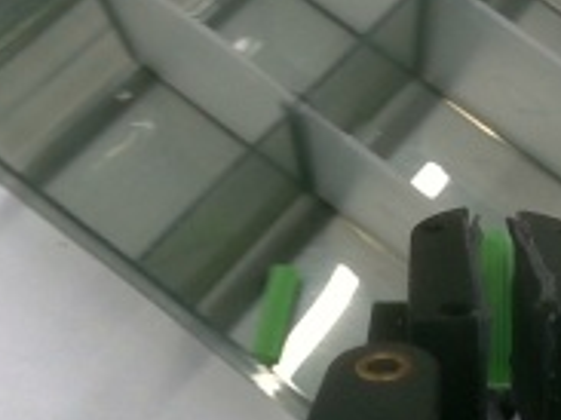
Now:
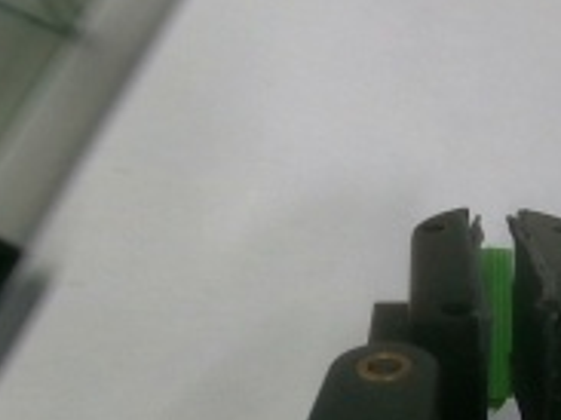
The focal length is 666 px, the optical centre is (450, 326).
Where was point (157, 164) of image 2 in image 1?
out of view
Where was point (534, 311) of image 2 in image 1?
on the gripper
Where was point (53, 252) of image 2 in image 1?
hidden
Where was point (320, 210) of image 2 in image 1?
out of view
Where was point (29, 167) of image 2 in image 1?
hidden
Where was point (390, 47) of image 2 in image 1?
out of view
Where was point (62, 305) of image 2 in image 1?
out of view
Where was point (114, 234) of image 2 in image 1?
out of view
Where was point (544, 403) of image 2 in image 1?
on the gripper
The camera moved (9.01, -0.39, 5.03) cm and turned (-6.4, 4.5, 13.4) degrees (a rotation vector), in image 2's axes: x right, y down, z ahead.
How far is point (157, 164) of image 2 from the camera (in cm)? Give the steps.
In image 1: out of view, so can't triangulate
Depth by eye: about 13.4 cm
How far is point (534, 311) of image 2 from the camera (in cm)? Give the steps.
In image 1: it moves with the camera, so can't triangulate
Depth by eye: about 9.5 cm
